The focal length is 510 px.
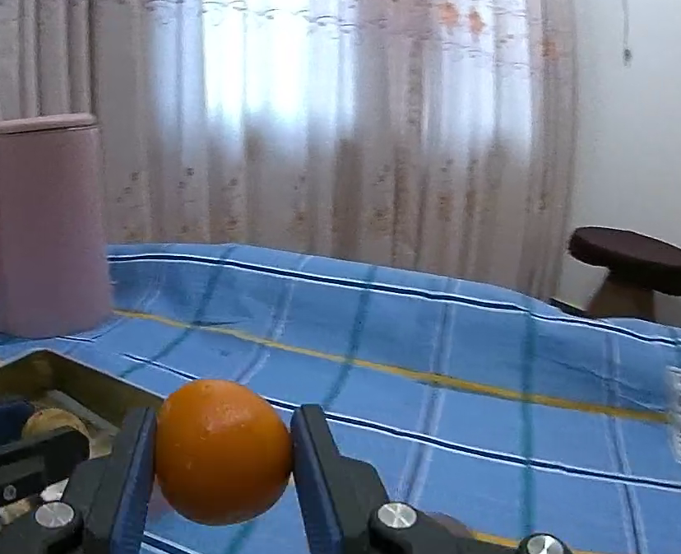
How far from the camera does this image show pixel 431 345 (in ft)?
1.408

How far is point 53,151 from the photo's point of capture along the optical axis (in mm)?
396

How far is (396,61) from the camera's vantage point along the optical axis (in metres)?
1.431

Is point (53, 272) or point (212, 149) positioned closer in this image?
point (53, 272)

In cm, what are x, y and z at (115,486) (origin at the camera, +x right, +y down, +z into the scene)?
(-3.9, 3.8, 7.9)

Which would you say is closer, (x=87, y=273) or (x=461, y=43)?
(x=87, y=273)

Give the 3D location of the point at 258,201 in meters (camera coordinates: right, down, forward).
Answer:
(-0.218, -0.205, 1.347)

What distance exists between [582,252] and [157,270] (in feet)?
6.005

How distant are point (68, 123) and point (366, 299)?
31.9cm

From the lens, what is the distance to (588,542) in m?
0.244

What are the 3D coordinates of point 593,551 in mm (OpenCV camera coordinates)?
(157, 152, 236)

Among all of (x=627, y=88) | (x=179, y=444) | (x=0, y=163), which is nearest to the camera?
(x=179, y=444)

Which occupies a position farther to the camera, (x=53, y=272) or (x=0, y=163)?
(x=53, y=272)

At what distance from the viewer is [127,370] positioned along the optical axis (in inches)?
15.13

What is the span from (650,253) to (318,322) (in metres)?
1.891

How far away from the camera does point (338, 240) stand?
154.4 cm

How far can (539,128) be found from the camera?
6.785 ft

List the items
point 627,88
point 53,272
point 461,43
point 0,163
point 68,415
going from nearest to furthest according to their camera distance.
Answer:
point 68,415 < point 0,163 < point 53,272 < point 461,43 < point 627,88

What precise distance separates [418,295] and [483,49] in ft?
5.465

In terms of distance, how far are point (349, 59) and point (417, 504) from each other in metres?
1.361

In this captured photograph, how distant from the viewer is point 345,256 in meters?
1.548

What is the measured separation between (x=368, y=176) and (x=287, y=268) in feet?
3.410

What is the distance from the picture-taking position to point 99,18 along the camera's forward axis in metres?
0.906
